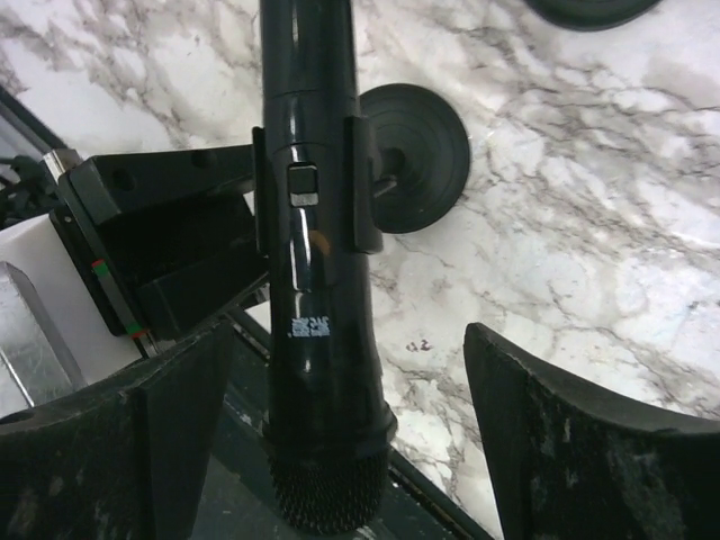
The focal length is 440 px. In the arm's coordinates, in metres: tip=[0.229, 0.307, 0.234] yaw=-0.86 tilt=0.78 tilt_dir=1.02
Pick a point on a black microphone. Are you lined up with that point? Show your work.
Black microphone: pixel (331, 424)
Spot straight below the gripper: (346, 330)
Offset right in the picture ≈ 0.001 m
Offset up in the picture ≈ -0.023 m
Picture right, in the arm's axes = (cos(yaw), sin(yaw)) = (cos(-0.86), sin(-0.86)) = (0.652, -0.758)
Picture up, in the arm's axes = (-sin(yaw), cos(yaw)) = (0.758, 0.652)
Move = offset right × picture right + offset up × picture up = 0.001 × (0.652, -0.758) + (-0.023) × (0.758, 0.652) = (-0.017, -0.016) m
Goal = tip + move = (0.229, 0.307) + (-0.017, -0.016) = (0.212, 0.291) m
Length of the move = √((-0.017)² + (-0.016)²) = 0.023 m
Lined up (within 0.02 m)? 0.023 ≥ 0.02, so no
